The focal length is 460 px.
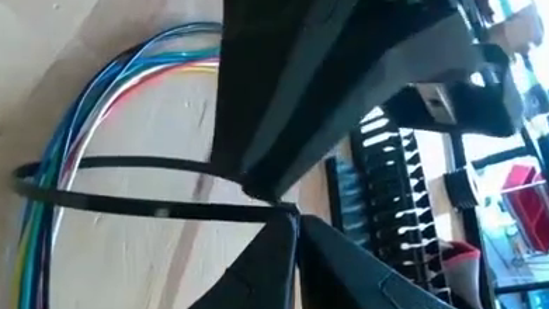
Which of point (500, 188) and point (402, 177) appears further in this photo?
point (500, 188)

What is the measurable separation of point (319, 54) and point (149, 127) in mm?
129

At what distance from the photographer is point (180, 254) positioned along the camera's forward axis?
21.1 cm

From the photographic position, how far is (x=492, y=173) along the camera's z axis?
11.389ft

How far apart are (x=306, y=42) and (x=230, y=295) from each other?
64 millimetres

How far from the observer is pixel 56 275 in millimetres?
160

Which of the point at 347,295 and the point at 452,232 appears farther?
the point at 452,232

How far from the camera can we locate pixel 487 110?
17.9 cm

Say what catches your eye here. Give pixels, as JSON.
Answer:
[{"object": "black zip tie", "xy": [143, 190]}]

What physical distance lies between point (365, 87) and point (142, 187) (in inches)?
4.86

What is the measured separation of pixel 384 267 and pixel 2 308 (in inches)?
5.05

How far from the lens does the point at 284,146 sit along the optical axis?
114 millimetres

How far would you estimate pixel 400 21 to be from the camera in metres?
0.13

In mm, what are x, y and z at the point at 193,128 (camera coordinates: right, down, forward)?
(-45, -14, 247)

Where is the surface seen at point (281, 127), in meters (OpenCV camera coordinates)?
(0.002, -0.007, 0.114)

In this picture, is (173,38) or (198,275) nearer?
(198,275)

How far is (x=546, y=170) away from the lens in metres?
3.08

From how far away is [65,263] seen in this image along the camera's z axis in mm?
164
